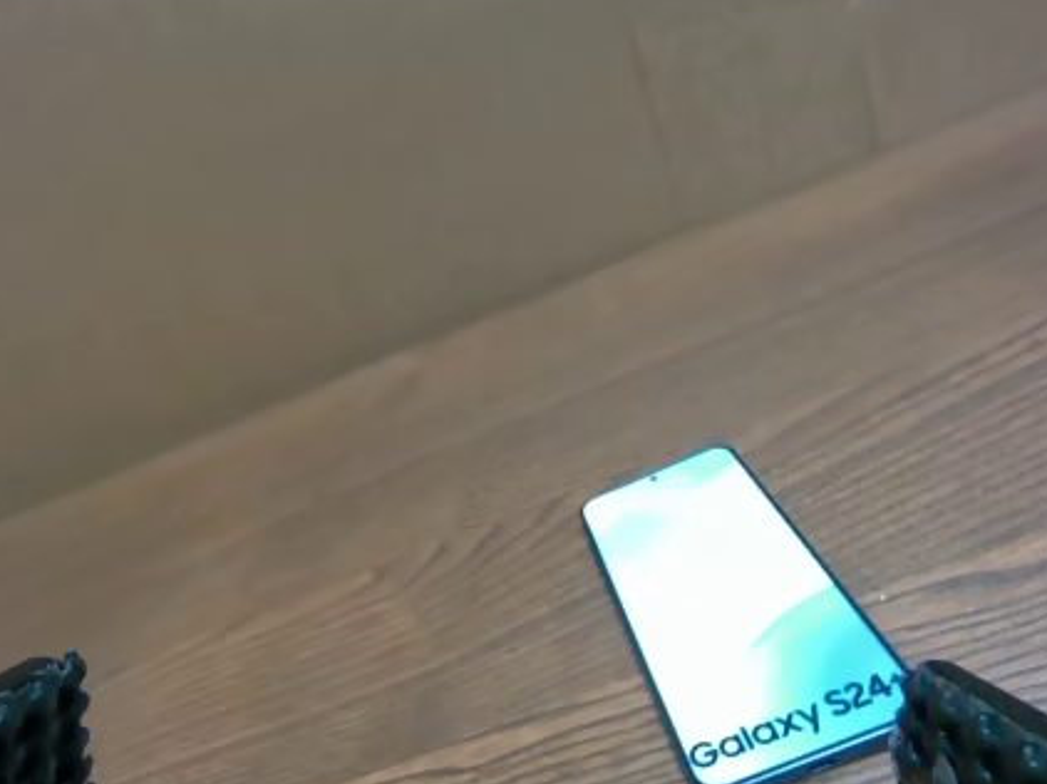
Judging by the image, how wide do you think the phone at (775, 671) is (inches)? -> 2.8
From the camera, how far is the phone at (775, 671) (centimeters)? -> 26.4
